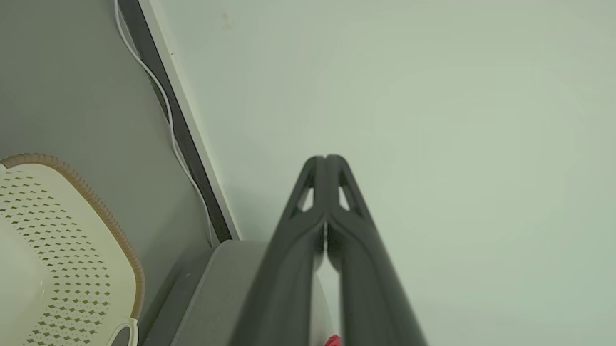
Relative to the camera, the spot at pixel (353, 28) sits at a depth of 542 millimetres.
Relative to the camera, the spot at pixel (231, 212) sits at a depth of 866 millimetres.
Relative to the camera, the spot at pixel (125, 92) sits at a depth of 595 millimetres.
Relative to the camera, the spot at pixel (414, 33) sits at a depth of 530 millimetres.
Relative to the camera, the spot at pixel (599, 70) sits at a depth of 513 millimetres.
Relative to the camera, the spot at pixel (124, 160) sits at a depth of 601 millimetres.
